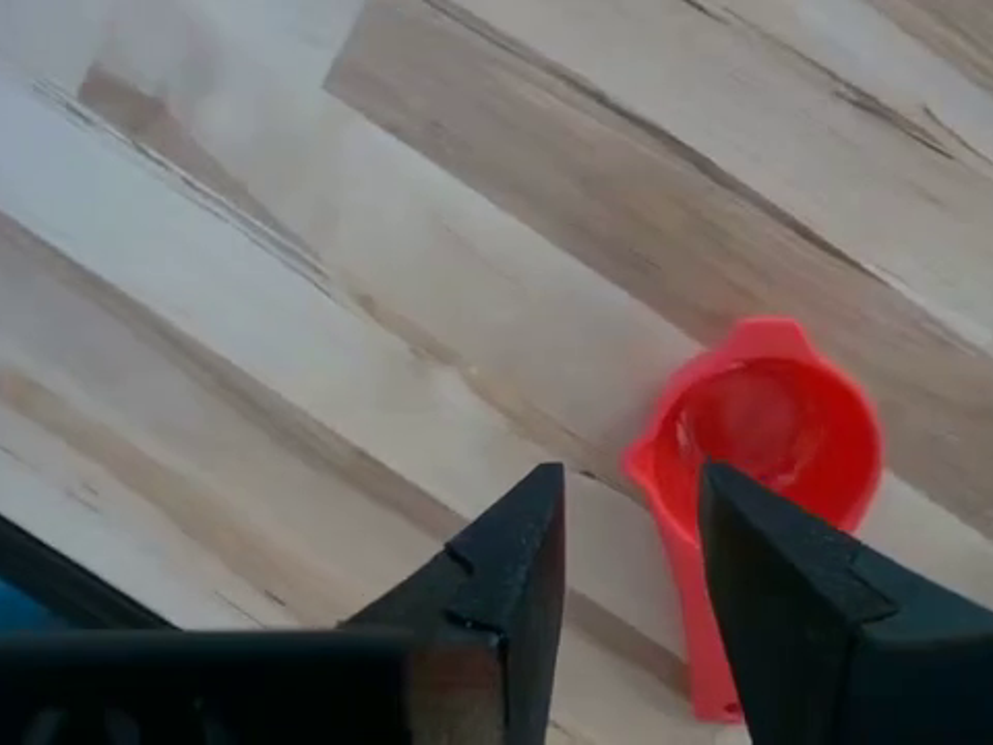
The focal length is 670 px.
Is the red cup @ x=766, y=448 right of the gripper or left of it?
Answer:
Should be right.
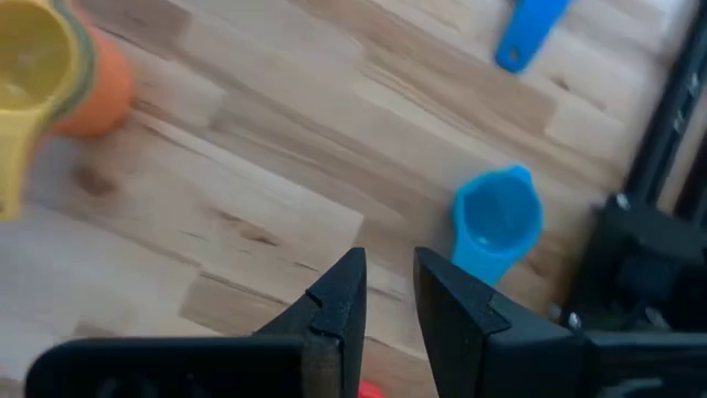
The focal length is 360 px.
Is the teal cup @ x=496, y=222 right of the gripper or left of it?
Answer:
Should be right.
